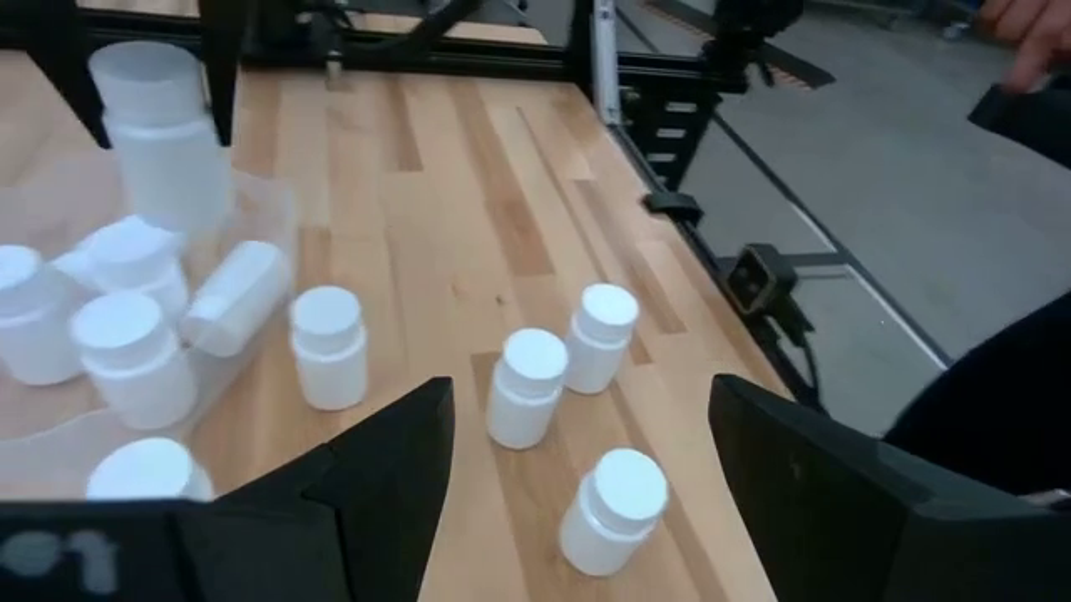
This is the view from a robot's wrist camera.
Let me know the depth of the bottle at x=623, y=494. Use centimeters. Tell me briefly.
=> Estimated at 24.7 cm.
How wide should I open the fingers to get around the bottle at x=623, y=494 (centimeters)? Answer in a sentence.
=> I'd estimate 3.7 cm.
